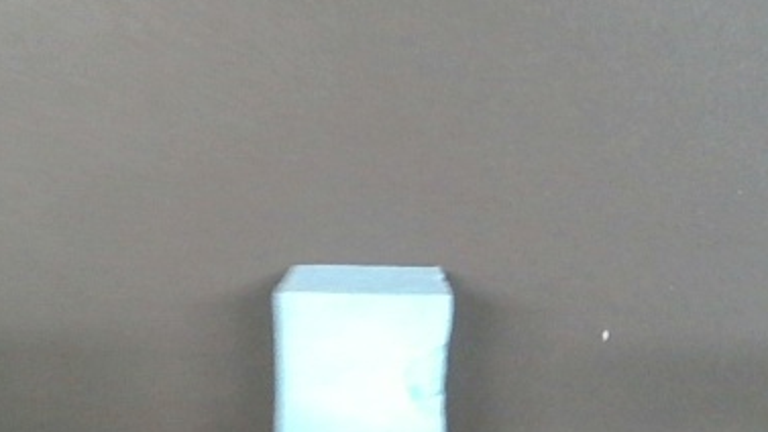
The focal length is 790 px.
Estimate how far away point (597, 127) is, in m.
0.30
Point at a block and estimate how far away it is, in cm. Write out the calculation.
Position in the image: (359, 369)
Opposite edges: (273, 369), (447, 369)
Apparent size = 447 − 273 = 174 px
Physical size ≈ 5.7 cm
Distance from the camera = focal length × physical size / apparent size = 790 × 5.7 / 174 = 25.9 cm
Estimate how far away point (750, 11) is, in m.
0.29
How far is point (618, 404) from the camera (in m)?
0.32
